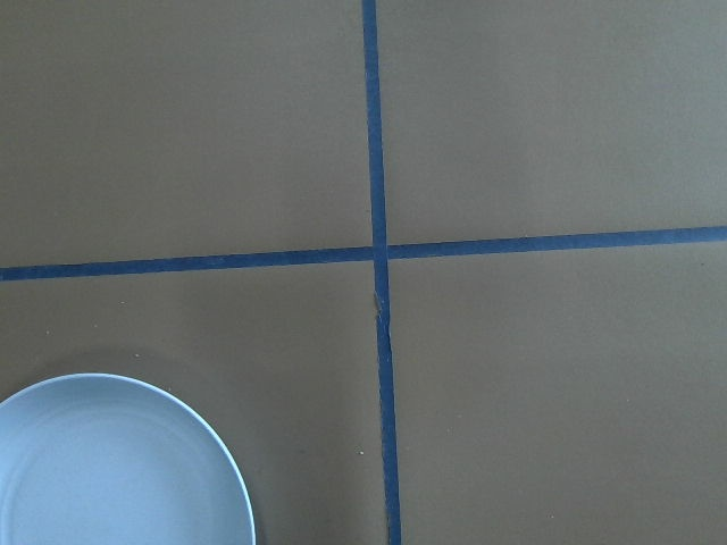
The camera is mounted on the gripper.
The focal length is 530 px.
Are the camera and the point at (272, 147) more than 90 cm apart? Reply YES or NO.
NO
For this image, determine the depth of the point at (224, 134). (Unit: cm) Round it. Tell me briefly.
Approximately 40 cm.
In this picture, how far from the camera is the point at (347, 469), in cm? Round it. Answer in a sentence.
That's 37 cm.
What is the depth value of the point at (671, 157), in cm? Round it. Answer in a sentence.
The camera is 37 cm from the point at (671, 157).
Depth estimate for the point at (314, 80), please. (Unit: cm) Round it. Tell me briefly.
39 cm.
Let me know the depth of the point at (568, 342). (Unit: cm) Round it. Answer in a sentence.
The depth is 37 cm.
